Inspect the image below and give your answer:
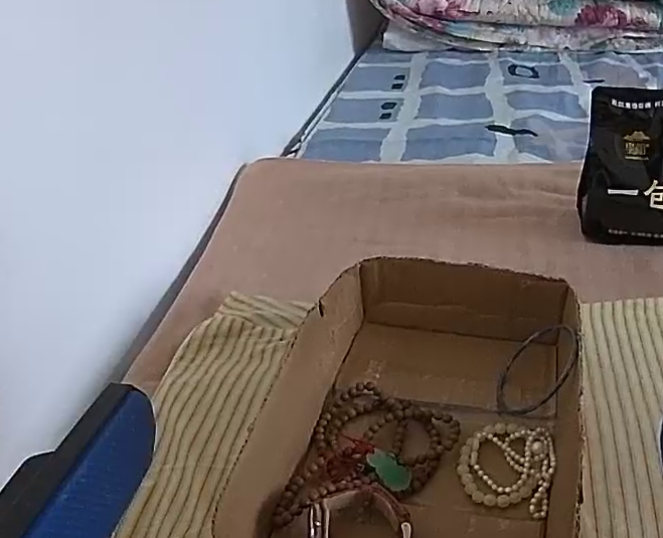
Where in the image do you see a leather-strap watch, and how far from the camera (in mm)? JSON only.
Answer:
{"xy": [360, 530], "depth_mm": 337}

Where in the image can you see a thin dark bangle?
(536, 369)

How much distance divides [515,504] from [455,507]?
1.42 inches

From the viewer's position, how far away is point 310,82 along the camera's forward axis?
3.269ft

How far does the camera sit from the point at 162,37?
0.542 meters

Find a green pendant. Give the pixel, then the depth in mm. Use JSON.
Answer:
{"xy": [394, 478], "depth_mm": 356}

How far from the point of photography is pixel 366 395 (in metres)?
0.424

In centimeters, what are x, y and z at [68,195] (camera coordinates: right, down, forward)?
(-19.8, -5.1, 43.4)

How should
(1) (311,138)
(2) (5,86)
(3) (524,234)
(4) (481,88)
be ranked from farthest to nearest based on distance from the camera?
(4) (481,88)
(1) (311,138)
(3) (524,234)
(2) (5,86)

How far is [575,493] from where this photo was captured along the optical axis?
0.912ft

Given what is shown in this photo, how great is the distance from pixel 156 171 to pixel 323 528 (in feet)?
1.205

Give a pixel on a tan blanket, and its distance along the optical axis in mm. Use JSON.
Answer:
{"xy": [400, 218], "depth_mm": 643}

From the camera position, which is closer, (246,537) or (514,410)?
(246,537)

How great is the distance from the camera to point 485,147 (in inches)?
31.05

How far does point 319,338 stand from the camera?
425 millimetres

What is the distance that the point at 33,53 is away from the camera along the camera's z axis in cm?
37.5

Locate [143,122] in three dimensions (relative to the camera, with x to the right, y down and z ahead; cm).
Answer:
(-17.1, -12.8, 52.9)

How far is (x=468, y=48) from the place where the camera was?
121.6cm

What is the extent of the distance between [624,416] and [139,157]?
17.48 inches

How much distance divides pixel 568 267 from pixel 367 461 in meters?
0.286

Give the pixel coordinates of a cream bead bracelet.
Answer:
(506, 465)

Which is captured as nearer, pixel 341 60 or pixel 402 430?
pixel 402 430
